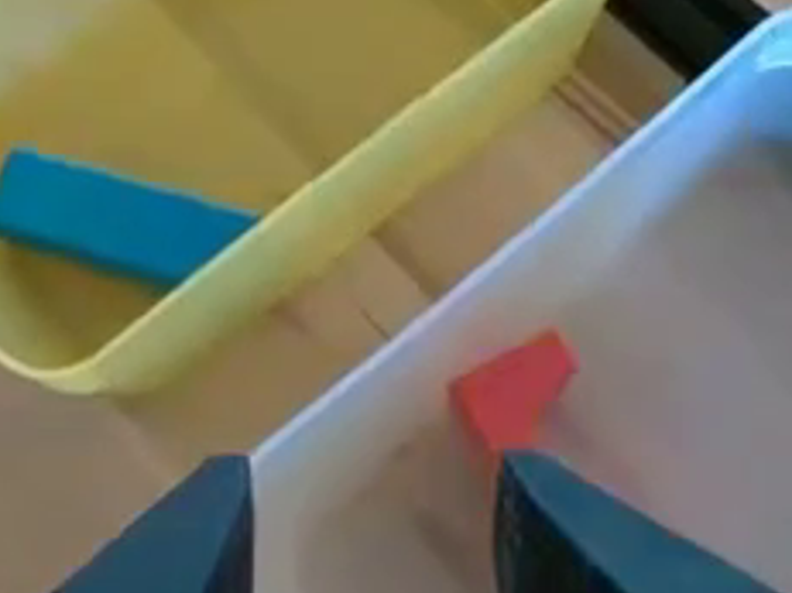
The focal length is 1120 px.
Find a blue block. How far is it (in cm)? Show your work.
Location: (138, 231)
Opposite edges: (104, 270), (129, 184)
Span in pixels = sqrt((129 - 104)^2 + (270 - 184)^2) = 90 px
Real span: about 2.5 cm
Depth = focal length * real span / span in pixels = 1120 * 2.5 / 90 = 31.1 cm
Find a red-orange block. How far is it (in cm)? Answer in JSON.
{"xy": [505, 395], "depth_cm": 26.8}
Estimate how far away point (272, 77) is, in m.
0.333
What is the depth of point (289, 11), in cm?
33.9
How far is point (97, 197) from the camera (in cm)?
30.9
